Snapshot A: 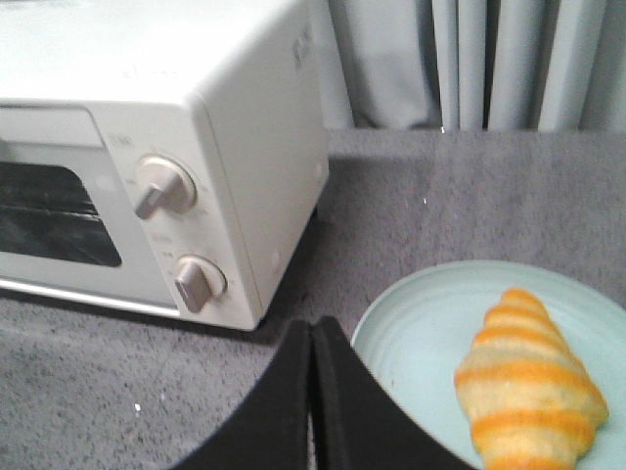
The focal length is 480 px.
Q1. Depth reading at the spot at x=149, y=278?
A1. Approx. 350 mm.

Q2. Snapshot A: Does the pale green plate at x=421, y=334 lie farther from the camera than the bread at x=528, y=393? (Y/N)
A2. Y.

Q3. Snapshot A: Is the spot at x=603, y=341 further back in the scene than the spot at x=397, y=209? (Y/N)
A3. N.

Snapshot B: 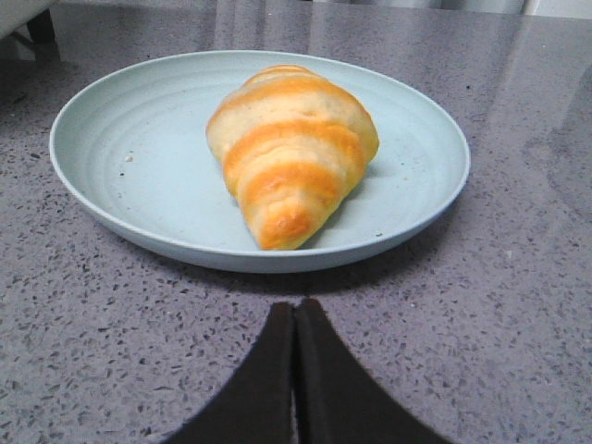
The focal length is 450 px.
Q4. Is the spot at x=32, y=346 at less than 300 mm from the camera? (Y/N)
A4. Y.

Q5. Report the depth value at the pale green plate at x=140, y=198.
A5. Approx. 214 mm.

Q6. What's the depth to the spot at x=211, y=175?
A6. Approx. 235 mm.

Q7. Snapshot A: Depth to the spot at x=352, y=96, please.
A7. Approx. 645 mm.

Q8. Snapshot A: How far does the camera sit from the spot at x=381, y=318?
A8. Approx. 354 mm.

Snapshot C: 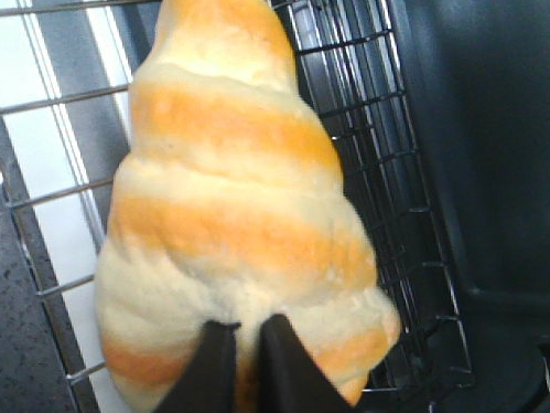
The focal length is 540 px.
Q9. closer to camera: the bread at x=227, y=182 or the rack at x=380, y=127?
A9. The bread.

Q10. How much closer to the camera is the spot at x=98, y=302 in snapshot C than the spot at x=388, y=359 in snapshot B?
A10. 37 mm.

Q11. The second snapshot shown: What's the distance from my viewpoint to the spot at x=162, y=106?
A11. Approx. 280 mm.

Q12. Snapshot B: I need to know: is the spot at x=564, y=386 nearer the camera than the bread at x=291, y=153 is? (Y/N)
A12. Y.

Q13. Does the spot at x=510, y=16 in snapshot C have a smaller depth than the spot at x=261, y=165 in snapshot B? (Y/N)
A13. N.

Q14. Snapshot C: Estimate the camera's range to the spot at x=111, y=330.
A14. Approx. 118 mm.

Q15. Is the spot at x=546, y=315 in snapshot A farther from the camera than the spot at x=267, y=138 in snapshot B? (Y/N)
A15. Y.

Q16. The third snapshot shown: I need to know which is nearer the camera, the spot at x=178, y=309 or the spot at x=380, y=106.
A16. The spot at x=178, y=309.

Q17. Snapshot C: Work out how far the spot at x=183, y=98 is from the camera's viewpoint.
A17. Approx. 122 mm.

